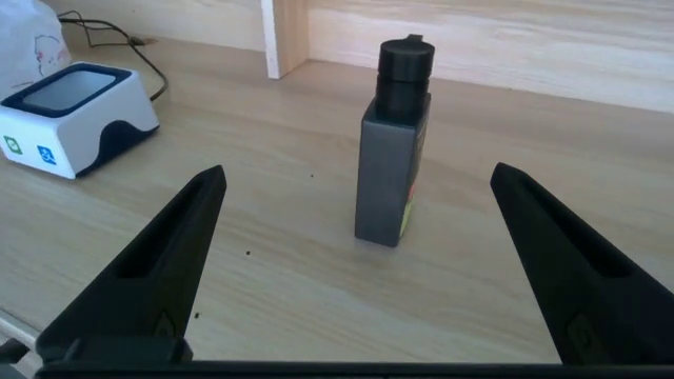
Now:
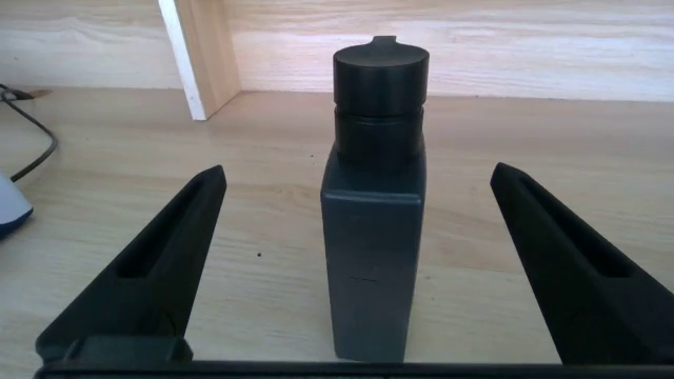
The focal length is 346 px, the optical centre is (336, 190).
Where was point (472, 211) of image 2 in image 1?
[474, 172]
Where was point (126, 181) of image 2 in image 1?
[219, 116]
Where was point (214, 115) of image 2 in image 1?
[285, 76]
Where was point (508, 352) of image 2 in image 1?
[468, 255]
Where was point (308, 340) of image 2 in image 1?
[337, 228]
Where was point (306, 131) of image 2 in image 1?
[358, 98]
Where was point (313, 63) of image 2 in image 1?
[371, 43]
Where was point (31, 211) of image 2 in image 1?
[158, 126]
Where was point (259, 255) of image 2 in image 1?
[312, 176]
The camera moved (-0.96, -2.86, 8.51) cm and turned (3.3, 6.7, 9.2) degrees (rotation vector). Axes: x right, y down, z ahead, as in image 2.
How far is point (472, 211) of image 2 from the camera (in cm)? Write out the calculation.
Match in image 1: (474, 172)
Lens distortion: small
Without the rotation = (474, 172) rotated by (-3.3, -6.7, -9.2) degrees = (426, 174)
Shift in x = 426 - 472 = -46 px
Pixels from centre = 426 - 336 = 90 px
Depth = (focal length * move right - pixels from centre * move ahead) / shift = (346 * (-0.96) - 90 * 8.51) / (-46) = (-332.16 - 765.9) / (-46) = -1098.06 / (-46) = 23.9 cm
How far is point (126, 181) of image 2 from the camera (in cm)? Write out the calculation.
Match in image 1: (219, 116)
Lens distortion: small
Without the rotation = (219, 116) rotated by (-3.3, -6.7, -9.2) degrees = (164, 157)
Shift in x = 164 - 126 = 38 px
Pixels from centre = 164 - 336 = -172 px
Depth = (focal length * move right - pixels from centre * move ahead) / shift = (346 * (-0.96) - (-172) * 8.51) / 38 = (-332.16 - (-1463.72)) / 38 = 1131.56 / 38 = 29.8 cm
